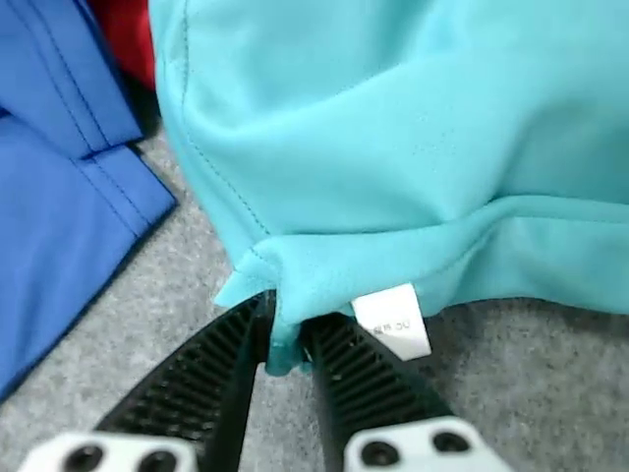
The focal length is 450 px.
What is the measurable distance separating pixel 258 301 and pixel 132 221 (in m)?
0.060

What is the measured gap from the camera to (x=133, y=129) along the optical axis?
6.05 inches

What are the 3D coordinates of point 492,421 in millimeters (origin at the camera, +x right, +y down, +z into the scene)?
(53, 54, 126)

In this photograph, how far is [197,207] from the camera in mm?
152

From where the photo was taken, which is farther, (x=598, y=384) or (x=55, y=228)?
(x=55, y=228)

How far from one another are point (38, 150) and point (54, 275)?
4.7cm

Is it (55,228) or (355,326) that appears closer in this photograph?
(355,326)

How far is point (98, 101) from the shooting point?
148 millimetres

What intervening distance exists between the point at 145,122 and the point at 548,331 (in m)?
0.147

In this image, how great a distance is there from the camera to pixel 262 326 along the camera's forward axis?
0.114 metres

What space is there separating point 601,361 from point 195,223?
0.421ft

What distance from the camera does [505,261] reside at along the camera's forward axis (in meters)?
0.117

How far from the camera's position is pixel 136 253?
15.5cm

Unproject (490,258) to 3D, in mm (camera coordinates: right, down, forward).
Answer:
(49, 7, 117)

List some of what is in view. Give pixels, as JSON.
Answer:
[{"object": "teal shirt", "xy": [393, 147]}]

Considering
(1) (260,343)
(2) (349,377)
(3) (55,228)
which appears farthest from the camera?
(3) (55,228)

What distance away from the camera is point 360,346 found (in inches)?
3.97

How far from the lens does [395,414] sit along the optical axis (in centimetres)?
8.4
